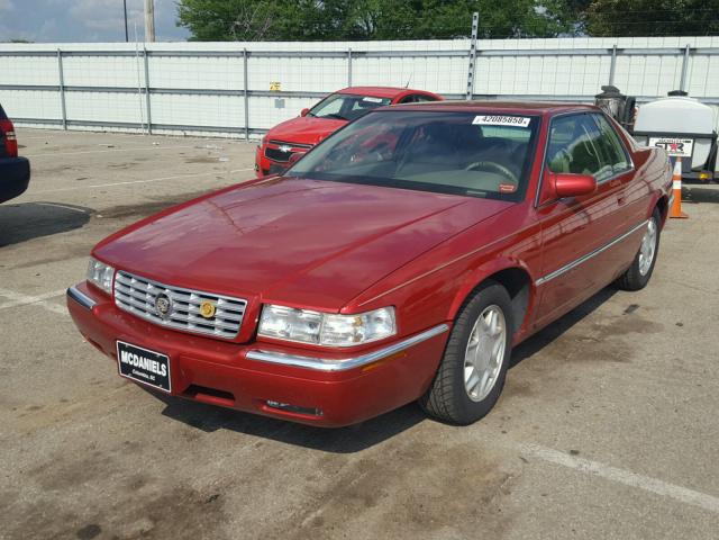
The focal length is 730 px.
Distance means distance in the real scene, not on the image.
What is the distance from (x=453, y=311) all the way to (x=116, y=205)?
7481 mm

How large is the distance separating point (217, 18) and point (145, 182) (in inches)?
1418

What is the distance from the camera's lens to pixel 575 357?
445 centimetres

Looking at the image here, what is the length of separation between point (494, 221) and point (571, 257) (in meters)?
0.82

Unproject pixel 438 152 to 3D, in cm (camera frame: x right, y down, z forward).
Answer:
(46, -68, 423)

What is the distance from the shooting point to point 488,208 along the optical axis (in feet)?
12.0

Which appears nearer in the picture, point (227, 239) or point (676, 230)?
point (227, 239)

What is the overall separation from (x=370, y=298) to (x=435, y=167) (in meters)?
1.57

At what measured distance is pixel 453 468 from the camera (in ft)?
10.2

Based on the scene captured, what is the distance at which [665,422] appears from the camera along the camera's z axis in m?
3.60

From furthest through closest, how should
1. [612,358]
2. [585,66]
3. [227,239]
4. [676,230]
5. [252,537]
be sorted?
[585,66] > [676,230] > [612,358] > [227,239] > [252,537]

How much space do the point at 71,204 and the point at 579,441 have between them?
8033 millimetres

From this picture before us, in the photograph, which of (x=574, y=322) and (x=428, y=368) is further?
(x=574, y=322)

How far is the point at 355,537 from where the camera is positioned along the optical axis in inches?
104

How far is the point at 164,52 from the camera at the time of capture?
21375 mm

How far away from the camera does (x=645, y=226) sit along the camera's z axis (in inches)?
219

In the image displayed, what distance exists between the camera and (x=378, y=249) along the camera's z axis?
3.12 m

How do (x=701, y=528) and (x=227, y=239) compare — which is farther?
(x=227, y=239)

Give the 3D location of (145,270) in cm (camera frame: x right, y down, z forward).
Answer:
(-93, 0, 316)

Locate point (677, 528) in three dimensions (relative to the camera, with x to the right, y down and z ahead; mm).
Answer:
(1191, 964, 2732)

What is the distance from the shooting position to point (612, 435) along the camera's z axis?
11.3 feet

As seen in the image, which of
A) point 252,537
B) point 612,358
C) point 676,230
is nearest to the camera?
point 252,537

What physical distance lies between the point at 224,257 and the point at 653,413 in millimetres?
2289
